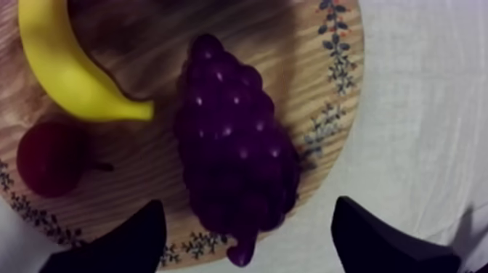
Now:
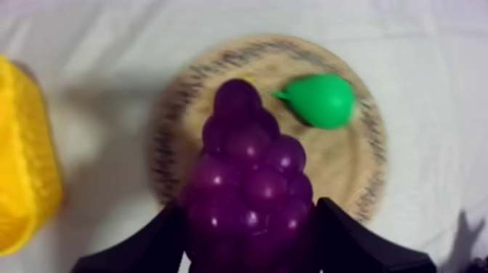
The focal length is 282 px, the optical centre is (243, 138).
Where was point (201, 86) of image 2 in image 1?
out of view
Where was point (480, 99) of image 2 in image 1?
out of view
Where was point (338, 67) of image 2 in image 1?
out of view
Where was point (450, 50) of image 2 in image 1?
out of view
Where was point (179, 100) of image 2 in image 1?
out of view
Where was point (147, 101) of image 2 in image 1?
out of view
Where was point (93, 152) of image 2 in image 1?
out of view
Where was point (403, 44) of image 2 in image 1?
out of view
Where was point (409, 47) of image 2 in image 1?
out of view
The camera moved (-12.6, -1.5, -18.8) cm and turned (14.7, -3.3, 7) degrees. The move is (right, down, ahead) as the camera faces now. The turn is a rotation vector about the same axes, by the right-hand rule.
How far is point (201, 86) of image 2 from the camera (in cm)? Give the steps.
Same point in image 1: out of view, so can't triangulate
Depth ~ 35.4 cm
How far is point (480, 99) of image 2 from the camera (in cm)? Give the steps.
Same point in image 1: out of view, so can't triangulate
Depth ~ 44.2 cm
